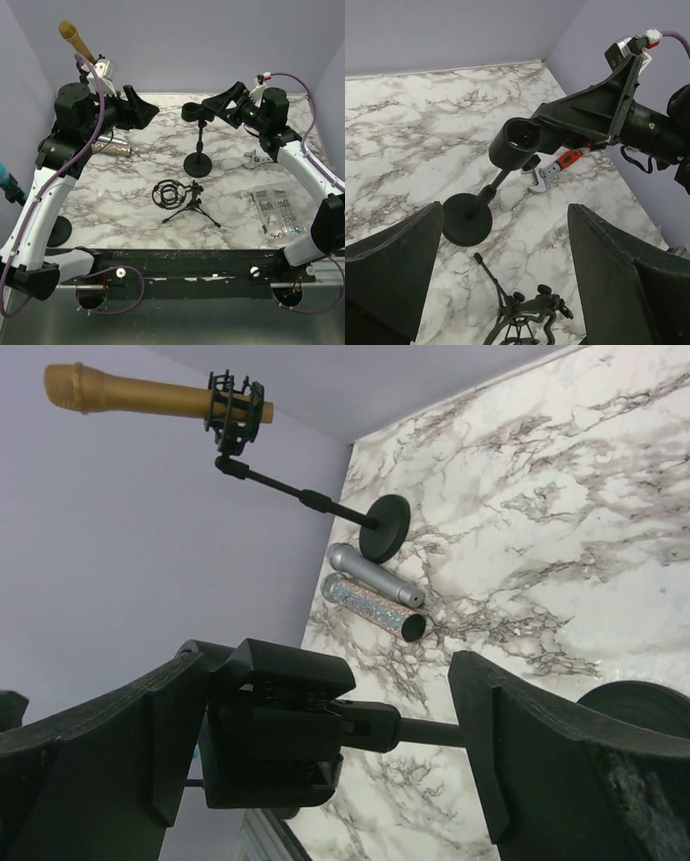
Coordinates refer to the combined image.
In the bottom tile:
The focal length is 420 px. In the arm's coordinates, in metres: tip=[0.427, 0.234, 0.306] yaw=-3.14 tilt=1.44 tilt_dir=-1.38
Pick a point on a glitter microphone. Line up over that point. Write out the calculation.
Glitter microphone: at (372, 608)
Spot straight below the gripper: (673, 738)
Error right in the picture ≈ -0.284 m
Error up in the picture ≈ 0.209 m
Picture right, in the arm's axes = (cos(yaw), sin(yaw)) = (cos(-3.14), sin(-3.14)) = (-1.000, -0.002)
Picture up, in the arm's axes = (-sin(yaw), cos(yaw)) = (0.002, -1.000)
Move = error right × picture right + error up × picture up = -0.284 × (-1.000, -0.002) + 0.209 × (0.002, -1.000) = (0.284, -0.208) m
New position = tip + move = (0.427, 0.234) + (0.284, -0.208) = (0.711, 0.026) m
Distance to move = √(0.284² + (-0.208)²) = 0.352 m
Lined up to begin with (within 0.02 m)? 0.352 ≥ 0.02, so no
